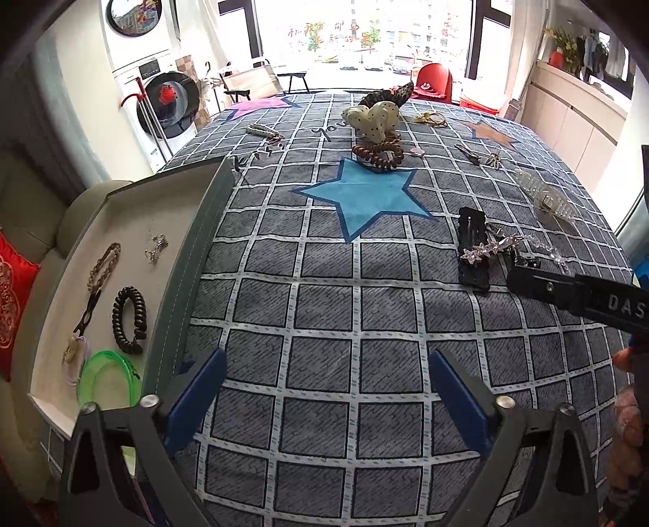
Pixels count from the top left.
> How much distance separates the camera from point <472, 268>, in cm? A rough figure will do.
approx. 17 cm
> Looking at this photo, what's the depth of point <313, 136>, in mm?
approx. 311 mm
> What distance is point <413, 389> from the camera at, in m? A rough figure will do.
approx. 0.13 m
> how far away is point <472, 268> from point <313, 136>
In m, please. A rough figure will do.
approx. 0.27 m
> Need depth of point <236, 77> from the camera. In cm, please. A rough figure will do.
approx. 115 cm
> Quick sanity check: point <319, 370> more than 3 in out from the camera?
yes
